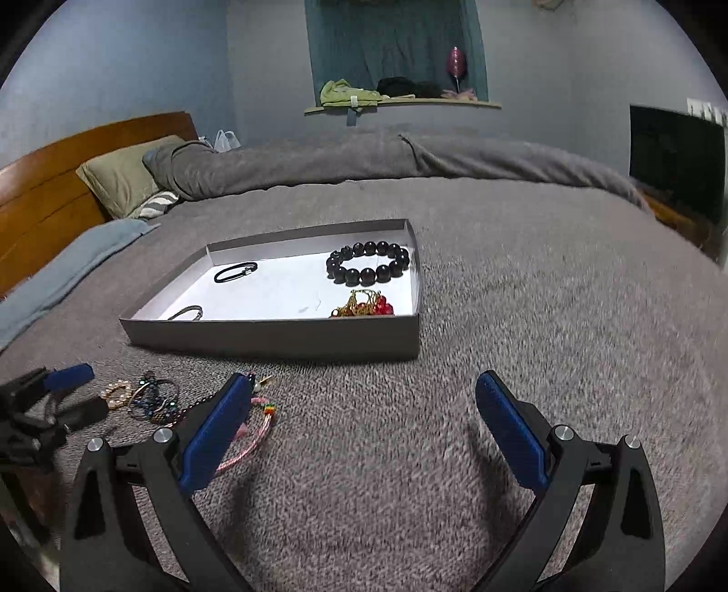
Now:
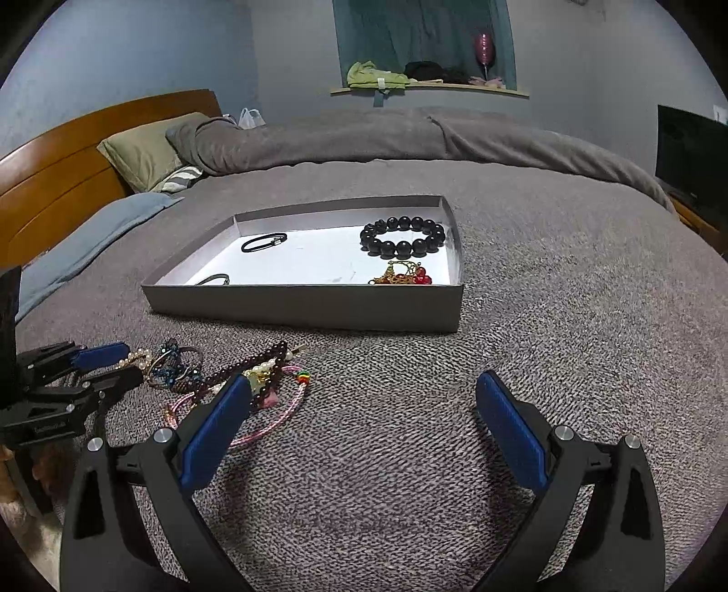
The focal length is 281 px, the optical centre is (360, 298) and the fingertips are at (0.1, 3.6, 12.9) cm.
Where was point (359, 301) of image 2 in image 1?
[322, 333]
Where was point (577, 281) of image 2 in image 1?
[543, 296]
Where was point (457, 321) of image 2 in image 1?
[417, 347]
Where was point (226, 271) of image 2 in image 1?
[199, 302]
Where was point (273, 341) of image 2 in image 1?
[243, 373]
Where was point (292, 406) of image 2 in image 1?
[259, 437]
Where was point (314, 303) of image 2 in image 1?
[278, 336]
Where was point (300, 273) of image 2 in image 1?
[268, 305]
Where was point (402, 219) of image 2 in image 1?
[368, 244]
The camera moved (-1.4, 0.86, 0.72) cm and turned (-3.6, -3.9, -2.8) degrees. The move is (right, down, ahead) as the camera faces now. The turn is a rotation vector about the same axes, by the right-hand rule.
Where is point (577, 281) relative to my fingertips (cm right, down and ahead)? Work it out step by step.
Same point in image 1: (543, 296)
Lens distortion: too large to triangulate
Depth by eye ≈ 19.1 cm
Right of the camera ≈ 19.0 cm
Down from the camera ≈ -1.6 cm
From the fingertips = (right, down, depth) - fingertips = (19.0, -1.6, 19.1) - (0.1, 3.6, 12.9) = (18.9, -5.2, 6.2) cm
Would closing now pinch that exact spot? no
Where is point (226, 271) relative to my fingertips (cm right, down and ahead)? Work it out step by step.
Same point in image 1: (199, 302)
Lens distortion: too large to triangulate
Depth by eye ≈ 29.6 cm
Right of the camera ≈ -15.3 cm
Down from the camera ≈ -3.2 cm
From the fingertips = (right, down, depth) - fingertips = (-15.3, -3.2, 29.6) - (0.1, 3.6, 12.9) = (-15.4, -6.8, 16.7) cm
Would closing now pinch that exact spot? no
